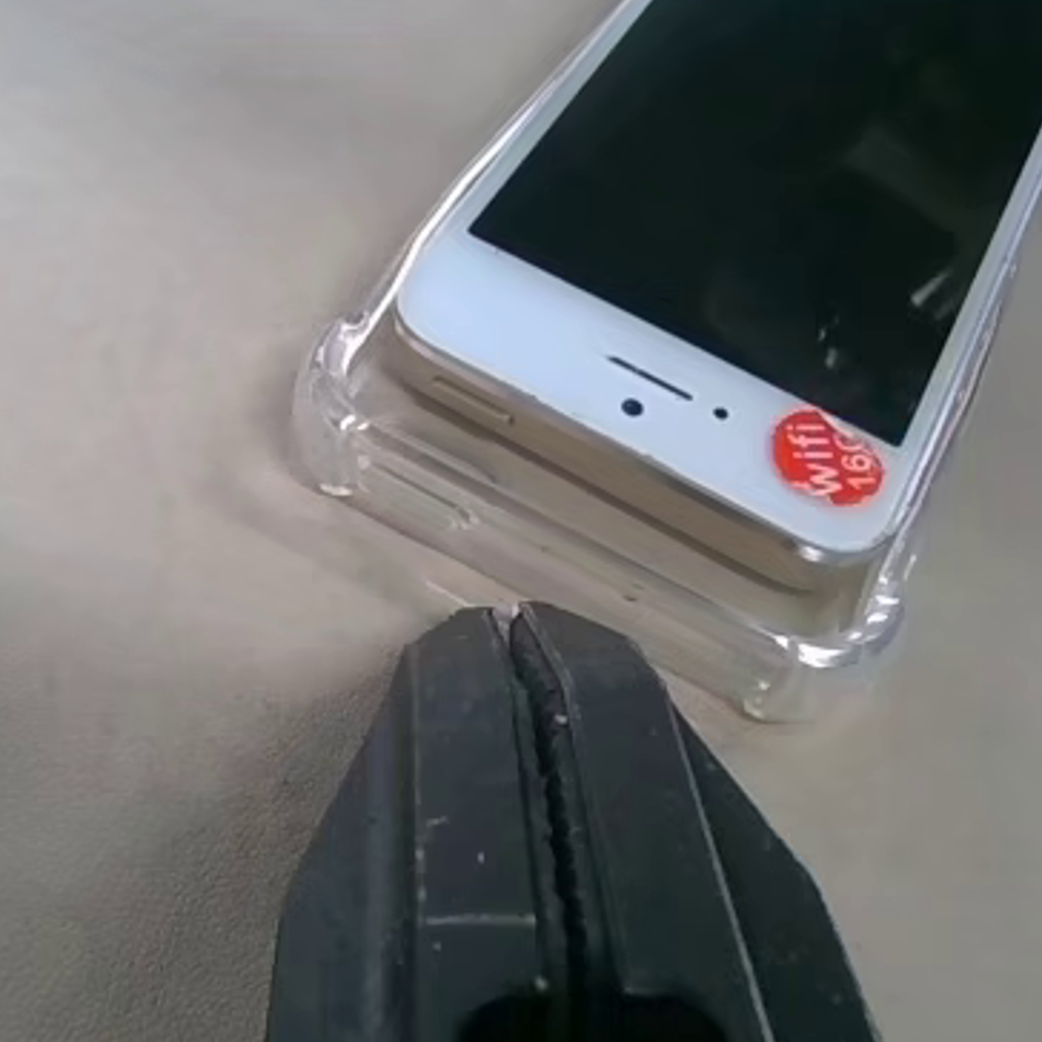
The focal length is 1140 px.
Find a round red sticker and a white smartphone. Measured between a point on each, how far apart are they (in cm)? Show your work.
Round red sticker: pixel (828, 453), depth ≈ 10.9 cm
White smartphone: pixel (777, 173), depth ≈ 12.8 cm
Gap across the image ≈ 3.5 cm
Depth gap = 12.8 - 10.9 = 1.9 cm
Total distance = sqrt(gap across the image^2 + depth gap^2) = sqrt(3.5^2 + 1.9^2) = 4.0 cm
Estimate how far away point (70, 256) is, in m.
0.122
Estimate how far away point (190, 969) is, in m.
0.087
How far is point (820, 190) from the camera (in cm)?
12.8
